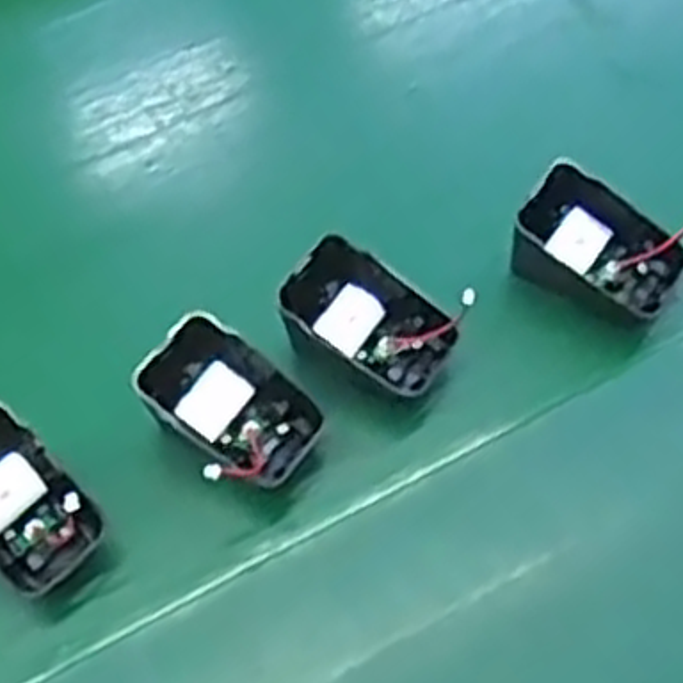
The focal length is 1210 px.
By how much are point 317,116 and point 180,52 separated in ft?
0.295

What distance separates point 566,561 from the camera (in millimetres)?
453

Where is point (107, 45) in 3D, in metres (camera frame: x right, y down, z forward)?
(-0.122, -0.155, 0.620)

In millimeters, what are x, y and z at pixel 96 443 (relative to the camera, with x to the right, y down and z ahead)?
(-105, 44, 516)

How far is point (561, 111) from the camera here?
1.888 ft

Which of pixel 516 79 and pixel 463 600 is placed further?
pixel 516 79

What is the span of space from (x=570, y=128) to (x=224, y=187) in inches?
6.45

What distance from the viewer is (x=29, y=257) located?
556 millimetres

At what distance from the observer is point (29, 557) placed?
1.468ft

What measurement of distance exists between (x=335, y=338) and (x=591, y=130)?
174 millimetres

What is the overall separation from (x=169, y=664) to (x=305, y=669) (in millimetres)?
47

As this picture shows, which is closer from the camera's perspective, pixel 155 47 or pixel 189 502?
pixel 189 502

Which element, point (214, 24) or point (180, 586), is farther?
point (214, 24)

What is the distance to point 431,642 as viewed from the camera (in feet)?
1.417

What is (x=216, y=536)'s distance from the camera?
0.476 meters

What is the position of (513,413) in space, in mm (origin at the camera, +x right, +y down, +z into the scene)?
(69, 29, 493)

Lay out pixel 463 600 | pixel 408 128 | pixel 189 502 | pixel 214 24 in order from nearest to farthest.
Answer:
1. pixel 463 600
2. pixel 189 502
3. pixel 408 128
4. pixel 214 24

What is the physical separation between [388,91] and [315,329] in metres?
0.156

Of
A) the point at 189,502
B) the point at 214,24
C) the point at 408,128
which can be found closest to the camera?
the point at 189,502

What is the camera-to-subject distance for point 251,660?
42.5 centimetres

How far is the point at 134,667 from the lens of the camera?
1.382 feet

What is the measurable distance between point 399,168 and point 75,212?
15.4 cm

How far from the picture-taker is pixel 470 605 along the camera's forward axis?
1.431ft
